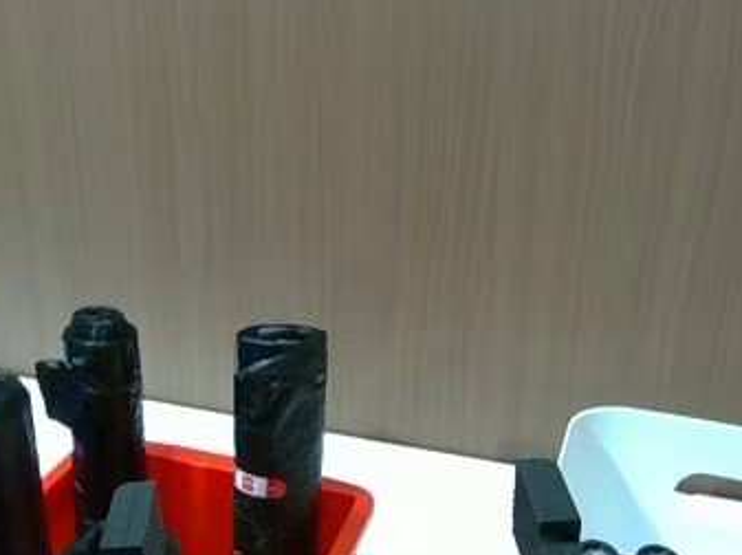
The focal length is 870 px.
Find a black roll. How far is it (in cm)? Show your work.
Location: (280, 379)
Edges: (236, 483), (318, 485)
Apparent span = √((318 − 236)² + (485 − 483)²) = 82 px
Actual span ≈ 4.1 cm
Depth = focal length × actual span / apparent span = 870 × 4.1 / 82 = 43.5 cm
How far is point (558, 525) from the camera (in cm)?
14.5
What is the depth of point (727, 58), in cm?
50.1
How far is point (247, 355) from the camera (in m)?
0.42
